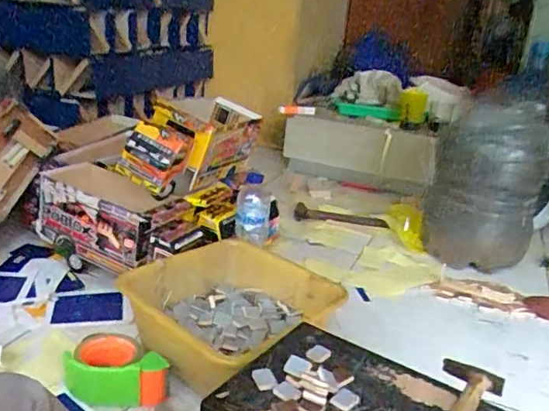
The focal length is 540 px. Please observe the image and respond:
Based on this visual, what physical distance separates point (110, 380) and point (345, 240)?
0.727m

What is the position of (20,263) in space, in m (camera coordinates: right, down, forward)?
(-0.506, 0.116, 1.048)

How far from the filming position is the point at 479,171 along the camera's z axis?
1155 millimetres

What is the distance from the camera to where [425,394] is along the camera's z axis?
1.963ft

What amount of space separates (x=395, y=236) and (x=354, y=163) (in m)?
0.401

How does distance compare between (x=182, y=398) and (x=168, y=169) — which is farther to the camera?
(x=168, y=169)

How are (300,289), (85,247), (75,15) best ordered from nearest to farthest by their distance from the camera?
(300,289) < (85,247) < (75,15)

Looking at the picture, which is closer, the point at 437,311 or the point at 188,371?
the point at 188,371

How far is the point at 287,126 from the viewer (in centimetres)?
174.2

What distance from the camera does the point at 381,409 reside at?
572 mm

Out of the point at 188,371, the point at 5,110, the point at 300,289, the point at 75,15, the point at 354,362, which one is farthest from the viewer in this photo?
the point at 75,15

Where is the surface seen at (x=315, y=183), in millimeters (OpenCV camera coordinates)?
(123, -65, 1610)

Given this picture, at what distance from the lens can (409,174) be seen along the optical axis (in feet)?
5.080

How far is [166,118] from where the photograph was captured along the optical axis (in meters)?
0.965

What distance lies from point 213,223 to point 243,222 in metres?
0.065

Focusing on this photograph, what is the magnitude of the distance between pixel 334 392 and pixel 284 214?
2.882ft

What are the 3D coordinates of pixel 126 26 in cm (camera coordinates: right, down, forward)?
(-42.7, -51.7, 153.4)

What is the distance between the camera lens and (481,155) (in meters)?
1.138

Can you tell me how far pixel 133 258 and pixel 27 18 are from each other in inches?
36.08

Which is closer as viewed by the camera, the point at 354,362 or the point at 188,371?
the point at 354,362

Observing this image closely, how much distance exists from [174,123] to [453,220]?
2.228 ft

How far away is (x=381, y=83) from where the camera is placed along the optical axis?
1.659m

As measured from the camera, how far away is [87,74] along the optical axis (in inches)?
56.02
